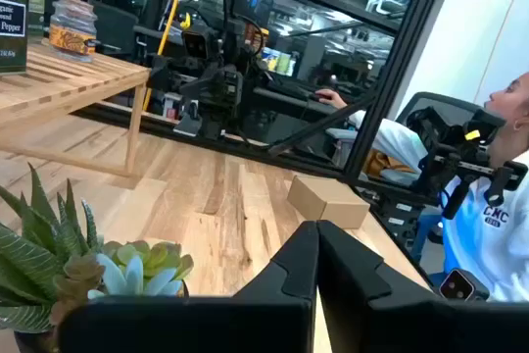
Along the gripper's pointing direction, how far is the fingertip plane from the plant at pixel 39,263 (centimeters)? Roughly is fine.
About 5 cm.

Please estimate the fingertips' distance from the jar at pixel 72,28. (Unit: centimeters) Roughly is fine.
About 35 cm.

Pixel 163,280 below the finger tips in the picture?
Yes.

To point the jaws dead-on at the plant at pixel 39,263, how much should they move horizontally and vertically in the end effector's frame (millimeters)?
142 mm to the left, then 46 mm down.

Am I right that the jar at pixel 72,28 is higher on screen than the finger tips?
Yes.

